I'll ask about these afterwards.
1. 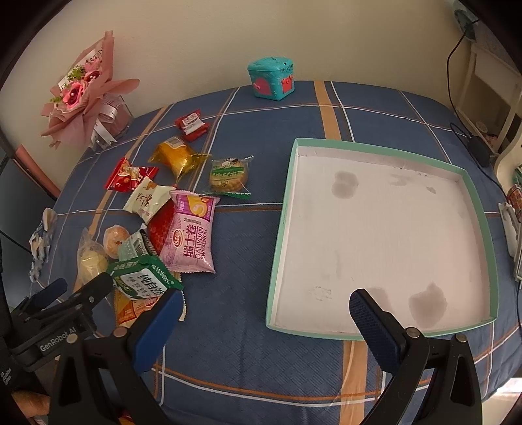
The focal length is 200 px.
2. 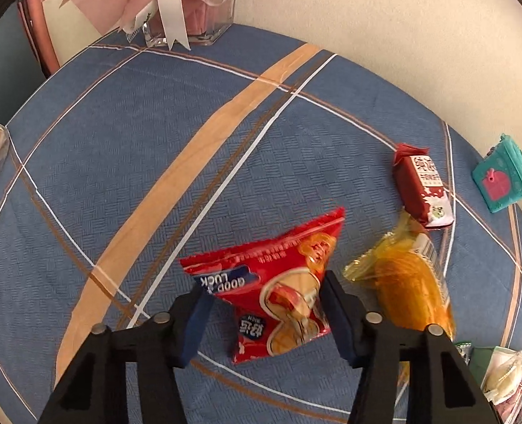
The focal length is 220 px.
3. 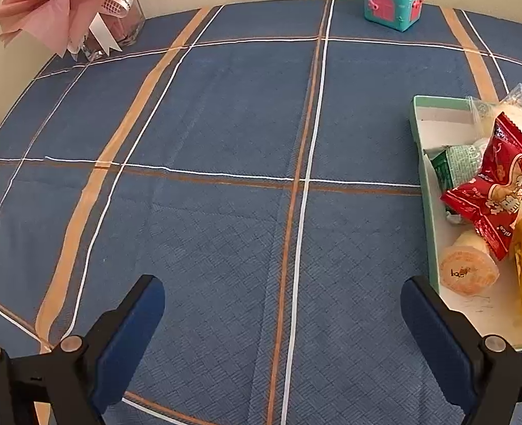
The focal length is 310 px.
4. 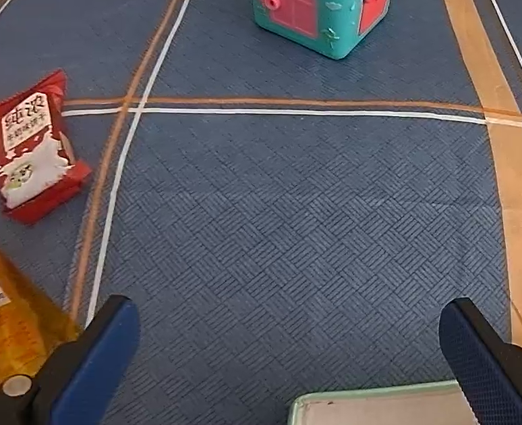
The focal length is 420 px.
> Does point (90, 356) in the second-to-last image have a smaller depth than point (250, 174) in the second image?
Yes.
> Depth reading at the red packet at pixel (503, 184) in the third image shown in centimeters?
16.5 centimeters.
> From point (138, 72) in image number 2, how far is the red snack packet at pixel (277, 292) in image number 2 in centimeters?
27.9 centimeters.
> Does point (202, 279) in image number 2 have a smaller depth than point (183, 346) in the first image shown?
Yes.
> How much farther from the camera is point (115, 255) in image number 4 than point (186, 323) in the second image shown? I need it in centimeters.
11.5 centimeters.
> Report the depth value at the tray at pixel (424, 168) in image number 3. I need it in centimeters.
22.2 centimeters.
